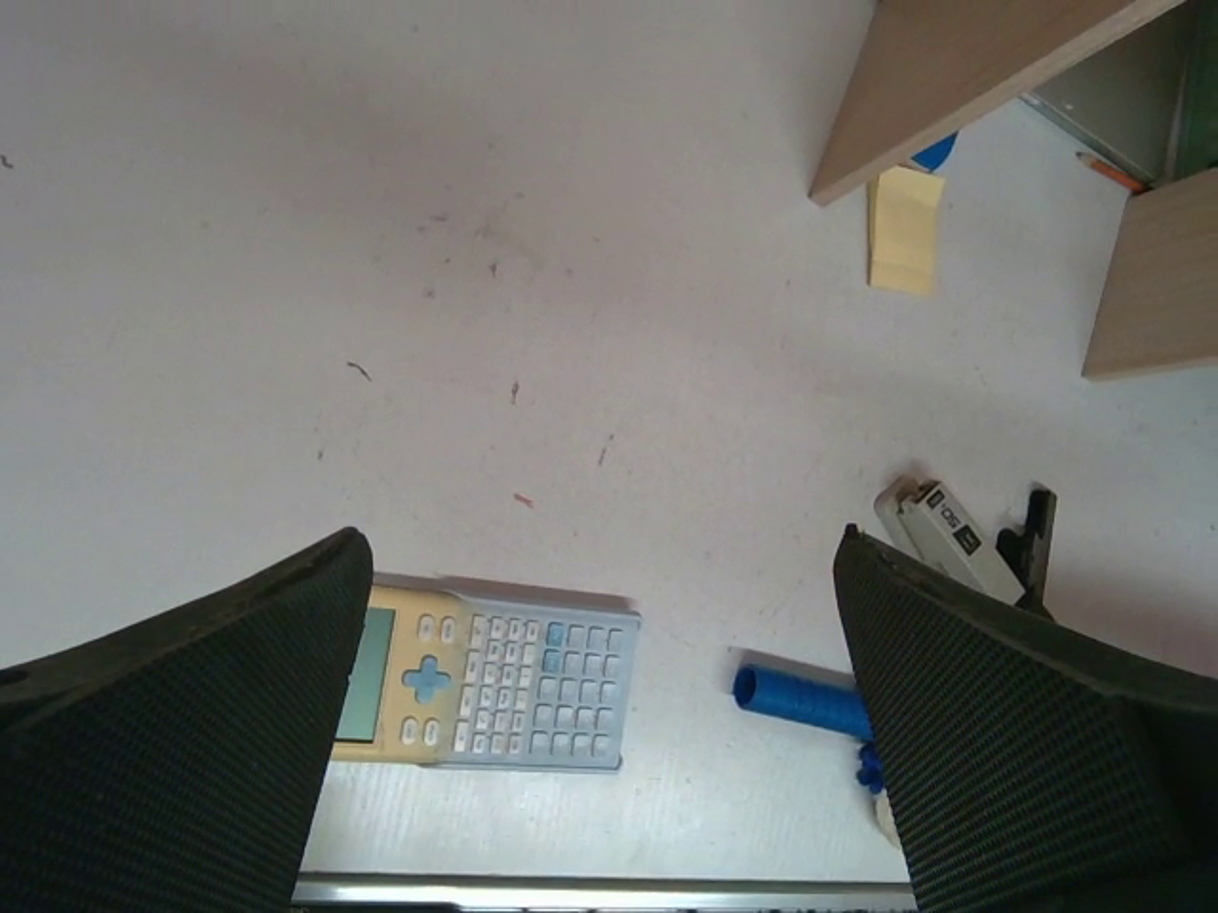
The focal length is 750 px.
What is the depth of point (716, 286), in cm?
42.1
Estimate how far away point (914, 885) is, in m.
0.113
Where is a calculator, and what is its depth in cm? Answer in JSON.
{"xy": [467, 679], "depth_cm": 34.6}
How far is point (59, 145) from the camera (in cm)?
31.2
